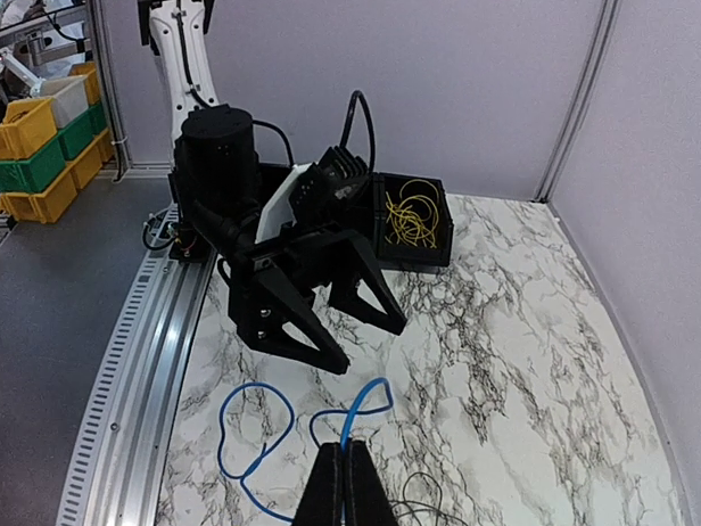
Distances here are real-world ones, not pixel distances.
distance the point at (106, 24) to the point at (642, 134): 41.5 inches
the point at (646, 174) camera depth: 21.9 inches
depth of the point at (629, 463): 16.2 inches
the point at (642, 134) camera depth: 22.1 inches
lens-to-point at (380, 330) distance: 21.8 inches
